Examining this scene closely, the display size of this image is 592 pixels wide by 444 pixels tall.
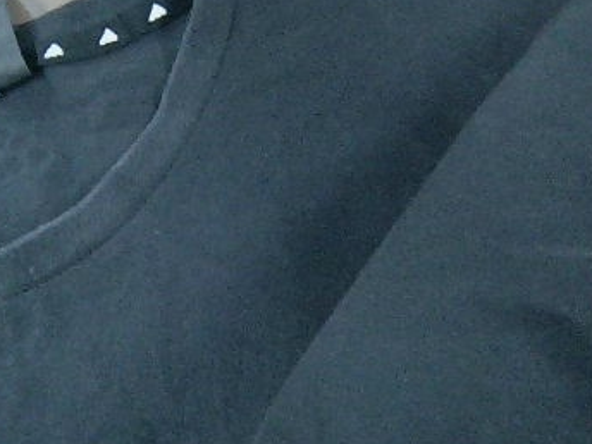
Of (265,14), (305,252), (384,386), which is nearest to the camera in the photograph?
(384,386)

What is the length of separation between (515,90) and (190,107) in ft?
0.34

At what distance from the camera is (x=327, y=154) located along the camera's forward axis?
0.26 metres

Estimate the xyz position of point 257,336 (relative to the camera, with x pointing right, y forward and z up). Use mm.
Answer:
(-12, 238, -34)

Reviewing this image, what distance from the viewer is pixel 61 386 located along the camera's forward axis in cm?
23.4

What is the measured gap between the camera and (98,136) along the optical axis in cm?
28.0

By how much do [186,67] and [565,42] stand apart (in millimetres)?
123

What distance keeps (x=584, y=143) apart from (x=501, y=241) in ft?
0.13

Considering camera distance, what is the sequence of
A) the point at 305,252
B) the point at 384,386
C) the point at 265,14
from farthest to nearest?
the point at 265,14 → the point at 305,252 → the point at 384,386

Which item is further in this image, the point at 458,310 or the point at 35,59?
the point at 35,59

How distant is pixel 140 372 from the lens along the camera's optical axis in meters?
0.23

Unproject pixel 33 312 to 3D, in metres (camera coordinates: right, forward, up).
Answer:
(-0.083, 0.244, -0.029)

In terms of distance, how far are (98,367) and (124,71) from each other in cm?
11.7

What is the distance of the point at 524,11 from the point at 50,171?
0.558 ft

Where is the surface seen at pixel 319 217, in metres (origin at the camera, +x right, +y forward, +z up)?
(0.007, 0.254, 0.001)

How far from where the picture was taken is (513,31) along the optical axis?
0.28 m

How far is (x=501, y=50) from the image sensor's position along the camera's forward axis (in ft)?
0.92

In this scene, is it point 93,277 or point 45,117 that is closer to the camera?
point 93,277

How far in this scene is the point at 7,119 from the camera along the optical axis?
0.939ft

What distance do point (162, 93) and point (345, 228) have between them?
82 millimetres

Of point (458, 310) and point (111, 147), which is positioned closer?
point (458, 310)

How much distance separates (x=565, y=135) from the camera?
0.25 meters

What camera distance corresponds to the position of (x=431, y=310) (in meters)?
0.23
